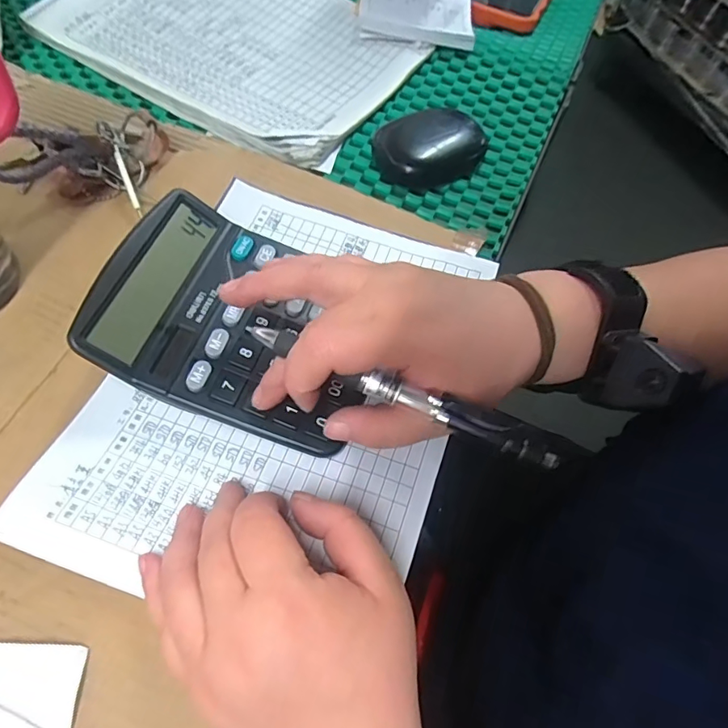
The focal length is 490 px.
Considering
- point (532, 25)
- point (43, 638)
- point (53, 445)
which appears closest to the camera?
point (43, 638)

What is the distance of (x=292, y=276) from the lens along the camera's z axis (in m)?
0.23

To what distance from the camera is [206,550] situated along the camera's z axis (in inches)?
7.68

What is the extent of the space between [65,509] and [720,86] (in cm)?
264.3

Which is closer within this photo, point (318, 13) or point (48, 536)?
point (48, 536)

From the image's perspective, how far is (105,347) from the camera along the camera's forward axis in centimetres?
24.2

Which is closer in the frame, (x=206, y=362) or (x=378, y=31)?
(x=206, y=362)

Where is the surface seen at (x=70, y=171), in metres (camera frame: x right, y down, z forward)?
(-0.195, -0.125, 0.340)

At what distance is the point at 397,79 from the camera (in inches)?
18.57

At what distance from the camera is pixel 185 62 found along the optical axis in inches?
17.56

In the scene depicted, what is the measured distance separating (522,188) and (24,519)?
399mm

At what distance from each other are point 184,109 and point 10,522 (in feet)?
1.11

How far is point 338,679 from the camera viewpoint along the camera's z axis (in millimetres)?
163

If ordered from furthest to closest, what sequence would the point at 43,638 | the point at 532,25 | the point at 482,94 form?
1. the point at 532,25
2. the point at 482,94
3. the point at 43,638

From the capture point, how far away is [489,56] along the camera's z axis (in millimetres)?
497

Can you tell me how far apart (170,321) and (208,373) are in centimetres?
3.7

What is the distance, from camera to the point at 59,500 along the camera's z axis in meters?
0.23

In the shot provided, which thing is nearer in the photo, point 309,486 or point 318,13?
point 309,486

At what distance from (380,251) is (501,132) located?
199mm

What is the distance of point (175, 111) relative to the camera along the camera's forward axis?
0.42m

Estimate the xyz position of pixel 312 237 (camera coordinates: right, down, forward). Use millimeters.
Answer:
(-35, -82, 339)

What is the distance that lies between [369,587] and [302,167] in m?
0.32

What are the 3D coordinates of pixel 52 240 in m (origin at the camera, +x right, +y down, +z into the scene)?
(-0.205, -0.079, 0.332)
